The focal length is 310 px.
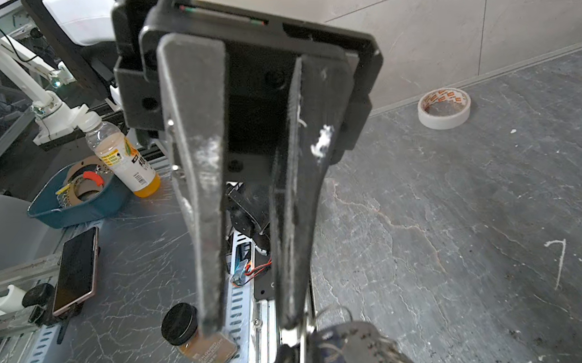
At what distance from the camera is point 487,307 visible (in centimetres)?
36.8

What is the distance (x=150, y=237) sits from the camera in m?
0.64

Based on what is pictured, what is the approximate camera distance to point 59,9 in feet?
1.14

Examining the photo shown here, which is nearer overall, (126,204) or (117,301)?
(117,301)

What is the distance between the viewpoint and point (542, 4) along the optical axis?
2.008 ft

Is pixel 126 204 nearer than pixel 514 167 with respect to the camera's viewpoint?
No

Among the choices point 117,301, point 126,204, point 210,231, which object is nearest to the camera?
point 210,231

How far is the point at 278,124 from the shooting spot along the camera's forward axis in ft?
0.45

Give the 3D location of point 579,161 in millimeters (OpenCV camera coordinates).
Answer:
(422, -27, 445)

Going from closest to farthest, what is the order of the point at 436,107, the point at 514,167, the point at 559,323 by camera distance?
the point at 559,323 → the point at 514,167 → the point at 436,107

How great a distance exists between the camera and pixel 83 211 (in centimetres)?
71.2

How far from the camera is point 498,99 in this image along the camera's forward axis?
576 millimetres

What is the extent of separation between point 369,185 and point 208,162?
0.49 meters

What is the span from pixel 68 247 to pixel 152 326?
0.978 feet

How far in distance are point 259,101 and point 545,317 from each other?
407 mm

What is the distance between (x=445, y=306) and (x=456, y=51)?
52.5 centimetres

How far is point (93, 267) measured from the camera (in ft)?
1.99

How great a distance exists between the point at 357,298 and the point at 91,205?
0.60 metres

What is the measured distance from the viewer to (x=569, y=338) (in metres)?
0.33

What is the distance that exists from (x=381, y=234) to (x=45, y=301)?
24.78 inches

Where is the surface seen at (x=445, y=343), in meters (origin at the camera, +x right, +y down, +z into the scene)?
(0.180, 0.177, 0.360)

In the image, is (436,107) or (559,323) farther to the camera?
(436,107)

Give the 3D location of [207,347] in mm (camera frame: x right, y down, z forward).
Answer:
(-101, 188, 386)
